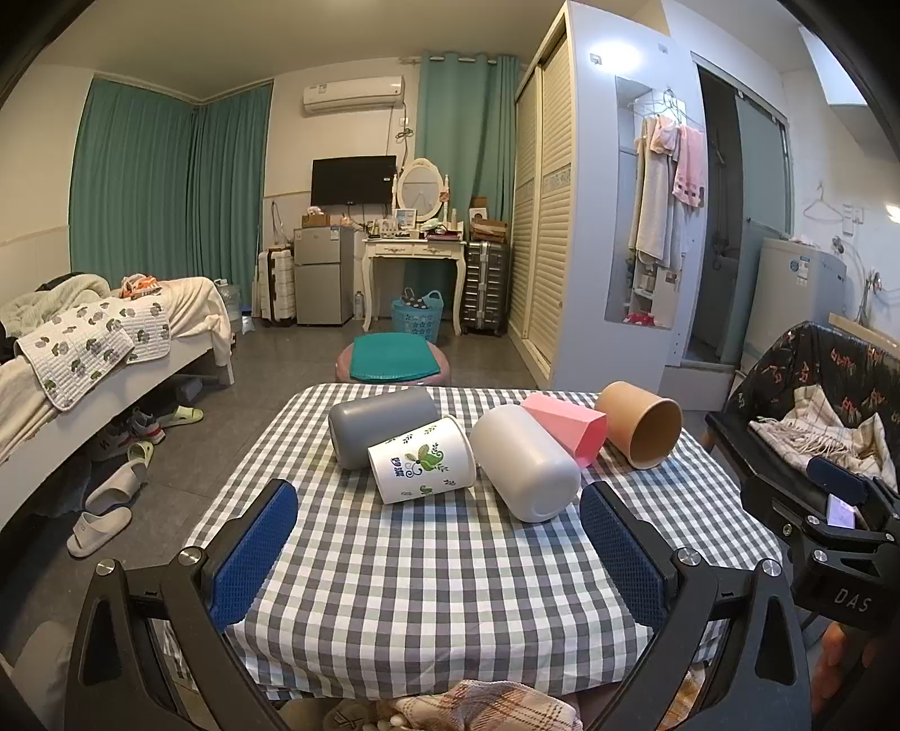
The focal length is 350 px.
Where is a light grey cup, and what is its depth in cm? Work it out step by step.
Pixel: (360, 425)
Opposite edges: (331, 440), (440, 415)
Span in pixels = √((440 - 331)² + (440 - 415)²) = 112 px
True span ≈ 10.7 cm
Distance from the camera = focal length × true span / span in pixels = 350 × 10.7 / 112 = 33.4 cm
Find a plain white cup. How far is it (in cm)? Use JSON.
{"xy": [526, 465], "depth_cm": 26.2}
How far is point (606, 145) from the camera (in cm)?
104.8
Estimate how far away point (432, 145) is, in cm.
233.5
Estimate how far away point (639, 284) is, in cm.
131.5
